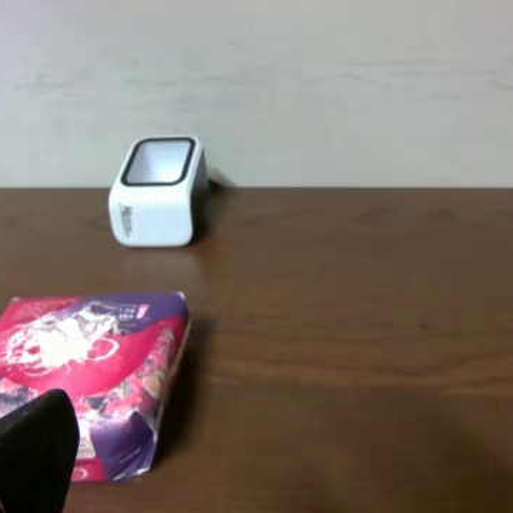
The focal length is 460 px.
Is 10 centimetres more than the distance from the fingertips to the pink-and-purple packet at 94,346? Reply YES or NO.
NO
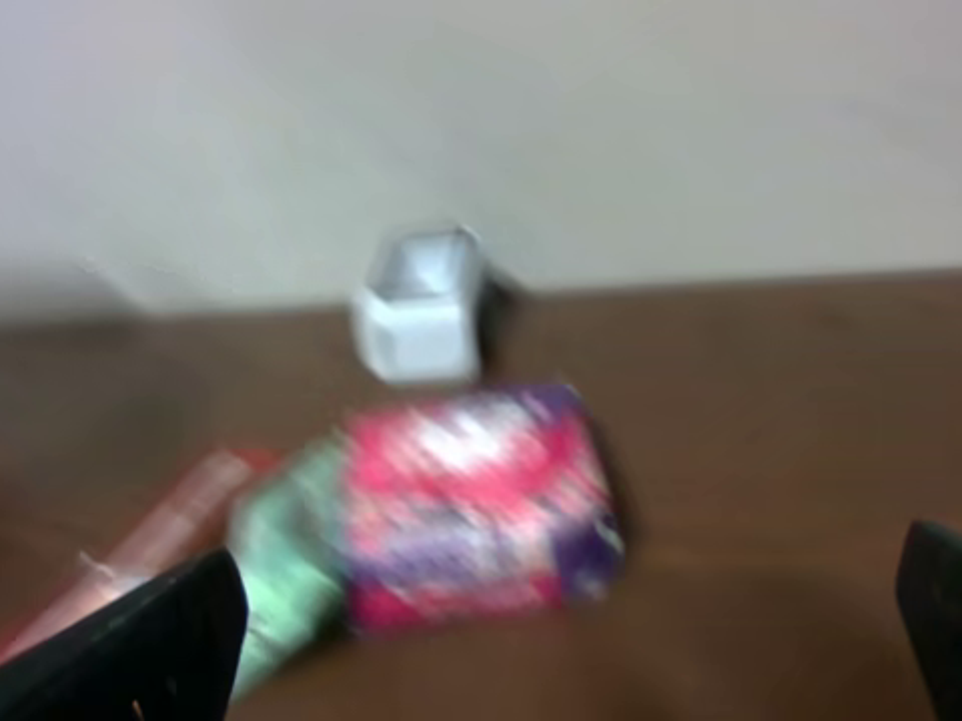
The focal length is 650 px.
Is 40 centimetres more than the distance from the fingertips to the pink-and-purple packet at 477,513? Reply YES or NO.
YES
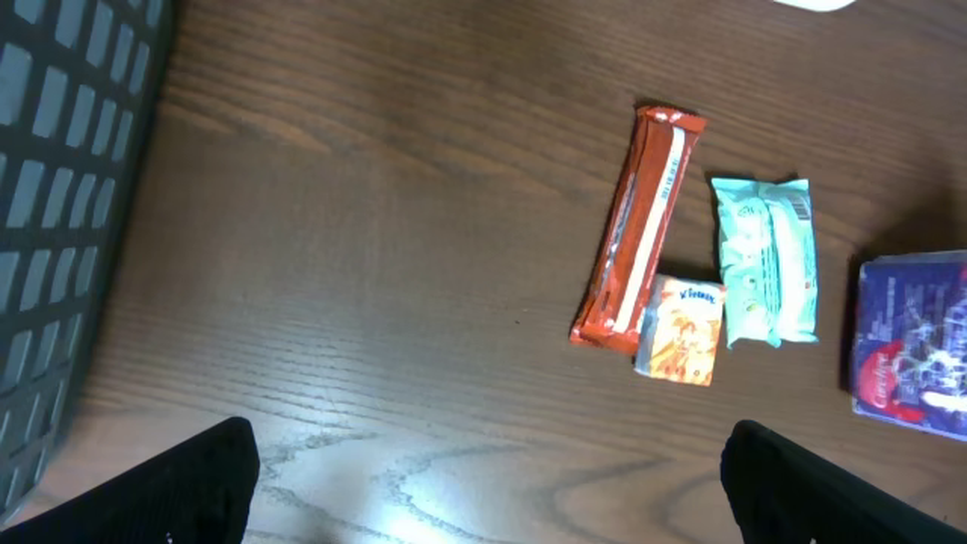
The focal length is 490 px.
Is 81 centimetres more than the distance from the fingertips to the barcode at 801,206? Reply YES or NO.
YES
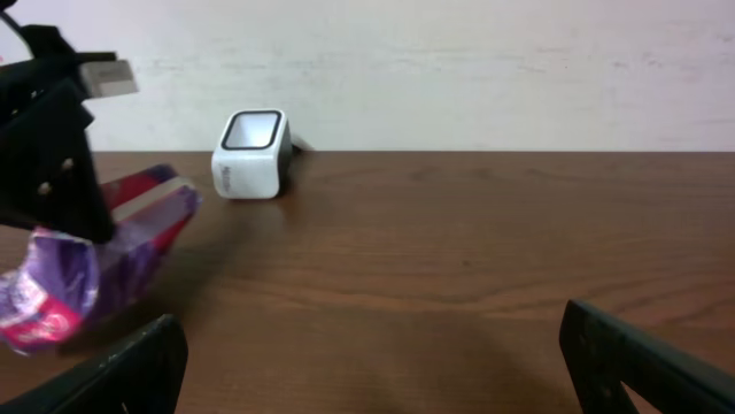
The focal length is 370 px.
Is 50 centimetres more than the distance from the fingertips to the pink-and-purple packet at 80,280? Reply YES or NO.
YES
